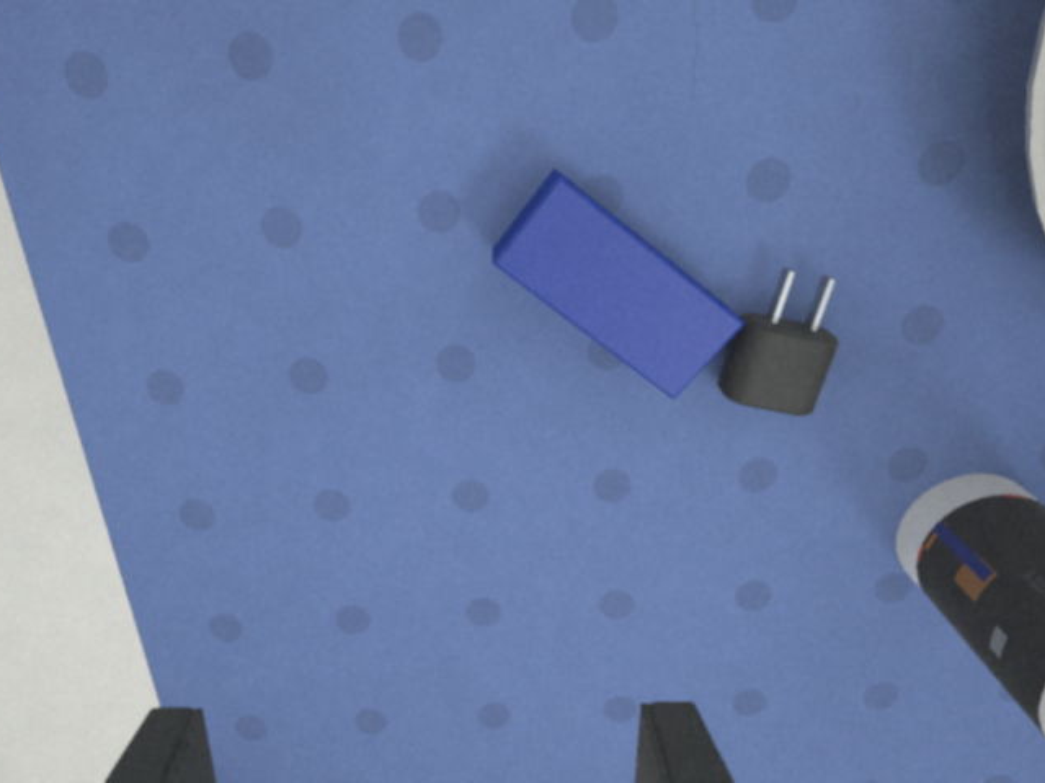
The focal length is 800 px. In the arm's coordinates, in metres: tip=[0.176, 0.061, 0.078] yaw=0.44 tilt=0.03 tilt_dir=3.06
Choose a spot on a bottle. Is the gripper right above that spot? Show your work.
Bottle: pixel (1042, 619)
Going straight down, the gripper lands at: (459, 403)
Gap right in the image ≈ 0.163 m
Gap up in the image ≈ -0.037 m
Image right, in the arm's axes = (cos(yaw), sin(yaw)) = (cos(0.44), sin(0.44)) = (0.905, 0.426)
Image up, in the arm's axes = (-sin(yaw), cos(yaw)) = (-0.426, 0.905)
Move = gap right × image right + gap up × image up = 0.163 × (0.905, 0.426) + (-0.037) × (-0.426, 0.905) = (0.163, 0.036) m
Target = tip + move = (0.176, 0.061) + (0.163, 0.036) = (0.339, 0.097) m
Length of the move = √(0.163² + 0.036²) = 0.167 m
Lined up (within 0.02 m)? 0.167 ≥ 0.02, so no
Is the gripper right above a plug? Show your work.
Plug: pixel (779, 356)
Going straight down, the gripper lands at: (459, 403)
Gap right in the image ≈ 0.101 m
Gap up in the image ≈ 0.023 m
Image right, in the arm's axes = (cos(yaw), sin(yaw)) = (cos(0.44), sin(0.44)) = (0.905, 0.426)
Image up, in the arm's axes = (-sin(yaw), cos(yaw)) = (-0.426, 0.905)
Move = gap right × image right + gap up × image up = 0.101 × (0.905, 0.426) + 0.023 × (-0.426, 0.905) = (0.082, 0.064) m
Target = tip + move = (0.176, 0.061) + (0.082, 0.064) = (0.258, 0.125) m
Length of the move = √(0.082² + 0.064²) = 0.104 m
Lined up (within 0.02 m)? 0.104 ≥ 0.02, so no
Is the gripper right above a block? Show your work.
Block: pixel (614, 286)
Going straight down, the gripper lands at: (459, 403)
Gap right in the image ≈ 0.048 m
Gap up in the image ≈ 0.047 m
Image right, in the arm's axes = (cos(yaw), sin(yaw)) = (cos(0.44), sin(0.44)) = (0.905, 0.426)
Image up, in the arm's axes = (-sin(yaw), cos(yaw)) = (-0.426, 0.905)
Move = gap right × image right + gap up × image up = 0.048 × (0.905, 0.426) + 0.047 × (-0.426, 0.905) = (0.023, 0.063) m
Target = tip + move = (0.176, 0.061) + (0.023, 0.063) = (0.199, 0.124) m
Length of the move = √(0.023² + 0.063²) = 0.067 m
Lined up (within 0.02 m)? 0.067 ≥ 0.02, so no
